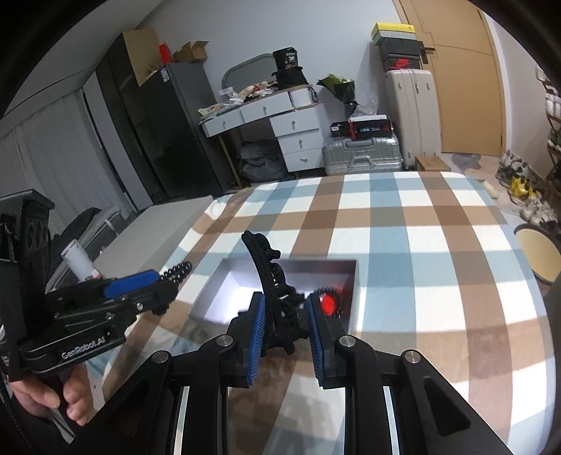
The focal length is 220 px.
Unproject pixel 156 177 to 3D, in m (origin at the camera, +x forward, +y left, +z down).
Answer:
(2.137, 1.537, -0.783)

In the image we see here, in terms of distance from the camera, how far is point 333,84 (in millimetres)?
1223

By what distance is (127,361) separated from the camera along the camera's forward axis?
10.03 inches

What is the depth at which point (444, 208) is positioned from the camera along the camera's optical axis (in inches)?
12.67

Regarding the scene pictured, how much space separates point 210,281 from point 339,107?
5.803 ft

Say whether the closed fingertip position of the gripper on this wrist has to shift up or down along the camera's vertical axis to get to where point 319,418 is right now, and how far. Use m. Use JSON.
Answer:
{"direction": "down", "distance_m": 0.132}

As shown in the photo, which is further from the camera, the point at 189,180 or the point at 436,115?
the point at 189,180

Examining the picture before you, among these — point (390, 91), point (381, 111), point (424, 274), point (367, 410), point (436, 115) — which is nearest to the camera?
point (367, 410)

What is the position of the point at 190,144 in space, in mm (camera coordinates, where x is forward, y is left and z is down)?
(1656, 861, -885)

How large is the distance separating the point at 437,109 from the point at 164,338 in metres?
1.615

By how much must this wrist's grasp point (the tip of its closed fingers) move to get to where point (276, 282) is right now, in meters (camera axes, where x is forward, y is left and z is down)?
(0.016, 0.008, -0.010)

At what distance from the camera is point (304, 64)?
4.391 feet

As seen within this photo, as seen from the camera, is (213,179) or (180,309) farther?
(213,179)

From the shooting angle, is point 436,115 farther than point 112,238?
No

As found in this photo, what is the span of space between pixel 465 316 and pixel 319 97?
183.0 cm

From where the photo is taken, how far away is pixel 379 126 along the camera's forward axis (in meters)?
0.992

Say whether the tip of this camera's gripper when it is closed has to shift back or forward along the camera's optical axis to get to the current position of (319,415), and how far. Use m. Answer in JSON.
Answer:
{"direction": "forward", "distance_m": 0.029}

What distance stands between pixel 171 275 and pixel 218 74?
2.245 metres

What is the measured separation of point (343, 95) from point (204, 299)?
165.6 centimetres

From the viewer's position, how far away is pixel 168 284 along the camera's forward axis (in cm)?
15.7

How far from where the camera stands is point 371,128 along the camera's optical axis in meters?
1.018

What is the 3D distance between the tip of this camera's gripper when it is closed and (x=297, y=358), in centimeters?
12.6

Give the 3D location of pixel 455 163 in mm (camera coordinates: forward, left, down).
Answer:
(1248, -1347, -641)

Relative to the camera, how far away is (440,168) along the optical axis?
929 millimetres

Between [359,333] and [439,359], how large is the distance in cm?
9.9

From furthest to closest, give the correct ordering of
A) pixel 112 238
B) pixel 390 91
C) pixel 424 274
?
pixel 112 238 > pixel 390 91 > pixel 424 274

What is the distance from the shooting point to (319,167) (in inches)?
60.31
